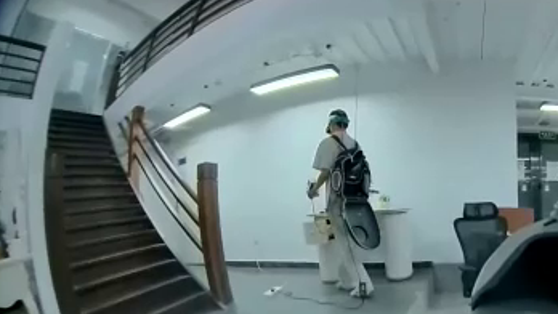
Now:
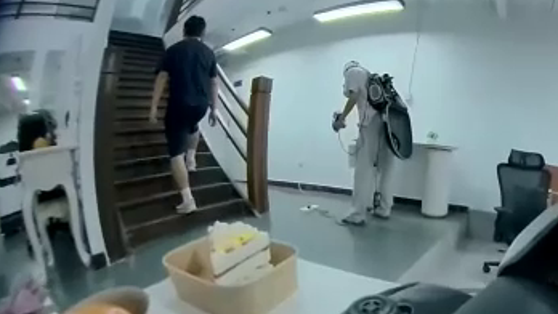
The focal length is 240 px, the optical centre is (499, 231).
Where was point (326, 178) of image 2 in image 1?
[284, 253]
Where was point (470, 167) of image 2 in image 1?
[428, 225]
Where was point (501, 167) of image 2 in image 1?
[457, 222]
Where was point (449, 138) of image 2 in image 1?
[401, 200]
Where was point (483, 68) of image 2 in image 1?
[424, 124]
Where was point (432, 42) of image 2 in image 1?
[371, 104]
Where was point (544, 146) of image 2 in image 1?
[493, 195]
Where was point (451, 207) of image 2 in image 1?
[415, 265]
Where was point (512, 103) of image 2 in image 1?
[457, 154]
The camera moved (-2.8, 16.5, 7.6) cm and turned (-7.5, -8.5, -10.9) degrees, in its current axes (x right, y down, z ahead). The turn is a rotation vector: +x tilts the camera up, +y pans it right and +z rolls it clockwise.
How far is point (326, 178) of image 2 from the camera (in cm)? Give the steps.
In image 1: (284, 253)
Lens distortion: too large to triangulate
Estimated depth: about 295.9 cm
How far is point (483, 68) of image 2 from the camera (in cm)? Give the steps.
In image 1: (424, 124)
Lens distortion: too large to triangulate
Estimated depth: about 248.0 cm
